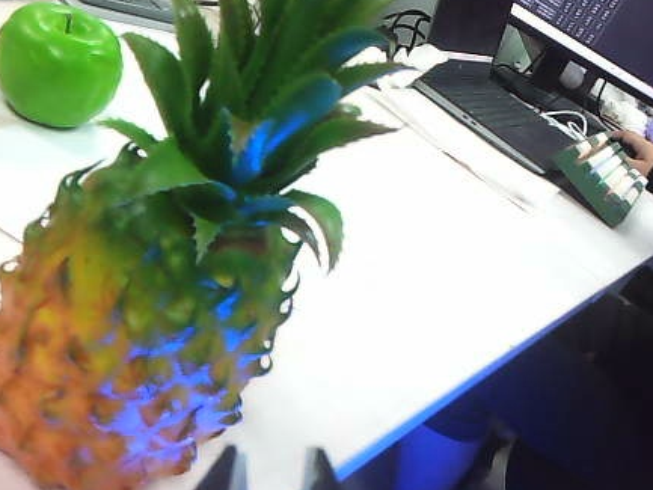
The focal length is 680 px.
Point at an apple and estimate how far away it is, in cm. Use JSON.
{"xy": [55, 53], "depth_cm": 42.5}
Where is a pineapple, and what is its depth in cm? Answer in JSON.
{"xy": [145, 299], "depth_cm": 21.3}
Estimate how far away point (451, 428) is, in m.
1.067
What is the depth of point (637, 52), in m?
1.552
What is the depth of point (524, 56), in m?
1.712
